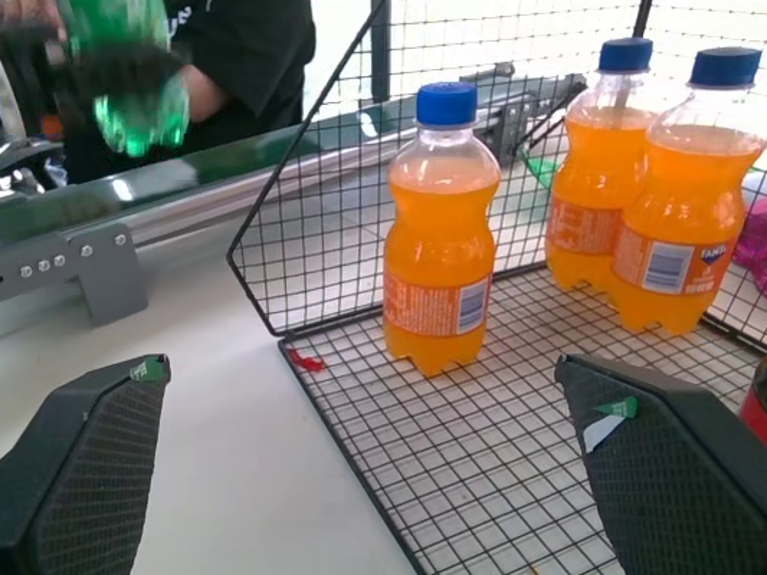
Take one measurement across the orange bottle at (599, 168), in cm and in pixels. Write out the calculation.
Actual size ≈ 15.0 cm
Opposite edges: (578, 282), (625, 39)
Apparent size = √((625 - 578)² + (282 - 39)²) = 248 px
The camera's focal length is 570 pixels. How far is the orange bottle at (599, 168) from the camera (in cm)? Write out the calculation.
Distance = focal length · actual size / apparent size = 570 · 15.0 / 248 = 34.5 cm
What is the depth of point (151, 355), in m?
0.093
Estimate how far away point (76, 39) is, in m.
0.304
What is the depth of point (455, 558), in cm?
24.1
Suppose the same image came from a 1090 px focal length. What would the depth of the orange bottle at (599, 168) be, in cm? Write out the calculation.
Distance = focal length · actual size / apparent size = 1090 · 15.0 / 248 = 65.9 cm
